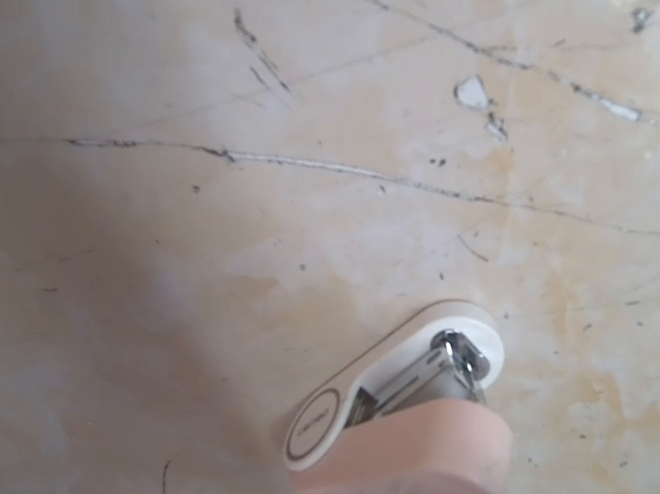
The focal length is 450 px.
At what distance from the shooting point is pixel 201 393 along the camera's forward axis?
14.9 centimetres

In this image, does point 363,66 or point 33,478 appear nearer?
point 363,66

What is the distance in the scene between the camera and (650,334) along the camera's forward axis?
0.375 ft

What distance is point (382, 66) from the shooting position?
98 millimetres

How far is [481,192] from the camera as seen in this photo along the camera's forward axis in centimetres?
10.6

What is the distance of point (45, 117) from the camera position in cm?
11.6

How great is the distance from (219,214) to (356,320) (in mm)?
44

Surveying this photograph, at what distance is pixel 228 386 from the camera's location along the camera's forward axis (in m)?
0.146

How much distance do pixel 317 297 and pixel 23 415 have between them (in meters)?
0.107

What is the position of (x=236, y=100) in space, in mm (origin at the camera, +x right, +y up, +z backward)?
(-19, 29, -107)

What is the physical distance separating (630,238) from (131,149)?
122 mm

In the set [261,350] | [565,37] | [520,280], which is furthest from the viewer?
[261,350]

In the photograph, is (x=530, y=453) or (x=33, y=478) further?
(x=33, y=478)

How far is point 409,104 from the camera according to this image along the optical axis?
100 millimetres

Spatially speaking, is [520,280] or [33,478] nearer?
[520,280]

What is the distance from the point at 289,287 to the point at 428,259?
1.49 inches

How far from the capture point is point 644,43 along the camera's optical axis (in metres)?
0.086

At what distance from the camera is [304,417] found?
0.135 m

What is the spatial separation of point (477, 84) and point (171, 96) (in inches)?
2.59

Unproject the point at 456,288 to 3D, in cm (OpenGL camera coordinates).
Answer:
(3.5, -1.1, -11.8)

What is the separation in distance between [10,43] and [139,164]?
0.030m

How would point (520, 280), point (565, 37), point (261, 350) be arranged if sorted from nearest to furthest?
point (565, 37) → point (520, 280) → point (261, 350)

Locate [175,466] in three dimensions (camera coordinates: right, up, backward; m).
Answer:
(-0.052, -0.072, -0.167)
